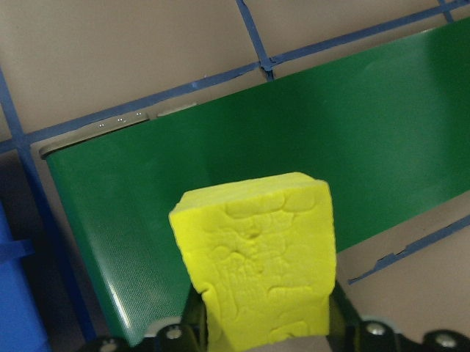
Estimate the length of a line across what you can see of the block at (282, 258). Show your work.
Physical size ≈ 5.9 cm
Endpoints: (189, 276), (336, 248)
Size in pixels = √((336 - 189)² + (276 - 248)²) = 150 px
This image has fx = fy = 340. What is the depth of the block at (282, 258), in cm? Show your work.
Distance from the camera = focal length × physical size / size in pixels = 340 × 5.9 / 150 = 13.4 cm
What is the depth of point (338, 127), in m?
0.273
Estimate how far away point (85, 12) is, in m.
0.323
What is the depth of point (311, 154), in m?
0.267
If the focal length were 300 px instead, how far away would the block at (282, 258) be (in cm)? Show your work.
Distance from the camera = focal length × physical size / size in pixels = 300 × 5.9 / 150 = 11.8 cm
